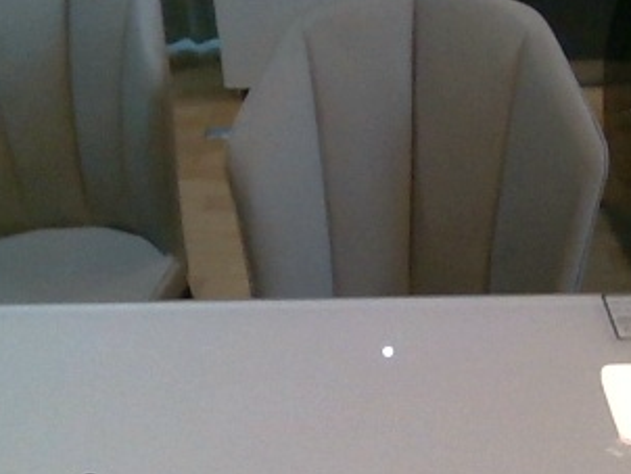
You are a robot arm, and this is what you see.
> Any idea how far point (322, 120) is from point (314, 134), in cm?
2.1
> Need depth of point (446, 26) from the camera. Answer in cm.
101.9
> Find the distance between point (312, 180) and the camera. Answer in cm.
102.8
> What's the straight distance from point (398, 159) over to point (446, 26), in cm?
16.8
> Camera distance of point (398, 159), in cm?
104.2
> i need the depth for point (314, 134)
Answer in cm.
102.7
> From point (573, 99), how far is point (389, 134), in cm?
22.2
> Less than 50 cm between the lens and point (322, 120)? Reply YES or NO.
NO
